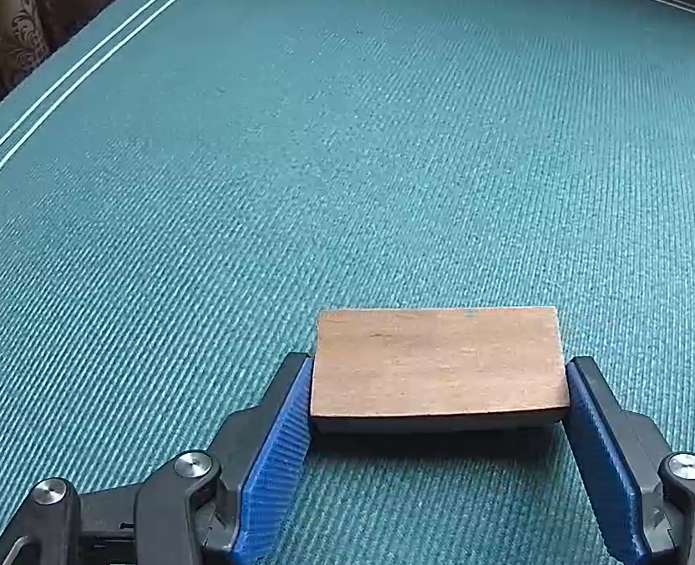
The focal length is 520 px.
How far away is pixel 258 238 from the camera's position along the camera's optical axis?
160 millimetres

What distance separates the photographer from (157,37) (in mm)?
237

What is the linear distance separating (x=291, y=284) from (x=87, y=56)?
0.19 meters

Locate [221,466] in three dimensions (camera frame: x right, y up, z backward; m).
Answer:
(-0.022, -0.032, -0.084)

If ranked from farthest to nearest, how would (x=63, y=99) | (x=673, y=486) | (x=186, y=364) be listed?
(x=63, y=99)
(x=186, y=364)
(x=673, y=486)

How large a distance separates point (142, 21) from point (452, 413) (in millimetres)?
264

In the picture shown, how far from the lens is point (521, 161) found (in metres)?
0.17

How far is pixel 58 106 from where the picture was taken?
209 millimetres

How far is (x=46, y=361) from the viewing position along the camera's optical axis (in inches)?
5.40

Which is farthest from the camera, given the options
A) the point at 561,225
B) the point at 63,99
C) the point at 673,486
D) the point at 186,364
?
the point at 63,99

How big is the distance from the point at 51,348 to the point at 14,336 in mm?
17

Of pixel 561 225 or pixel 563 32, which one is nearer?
pixel 561 225

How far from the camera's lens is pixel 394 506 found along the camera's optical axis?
11.3 cm

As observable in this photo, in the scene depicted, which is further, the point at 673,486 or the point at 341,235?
the point at 341,235

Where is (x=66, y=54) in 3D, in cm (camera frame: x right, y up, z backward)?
(-16.2, 11.8, -23.5)

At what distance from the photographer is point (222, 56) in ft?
0.72

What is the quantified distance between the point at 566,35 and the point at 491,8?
0.04m

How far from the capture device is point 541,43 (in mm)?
221

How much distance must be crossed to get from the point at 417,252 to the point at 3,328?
140mm

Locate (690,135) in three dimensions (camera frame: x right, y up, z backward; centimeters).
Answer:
(14.8, 6.2, -18.1)

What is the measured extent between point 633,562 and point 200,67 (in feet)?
0.78

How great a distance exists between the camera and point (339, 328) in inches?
4.83

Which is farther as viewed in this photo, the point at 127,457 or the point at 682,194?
the point at 682,194
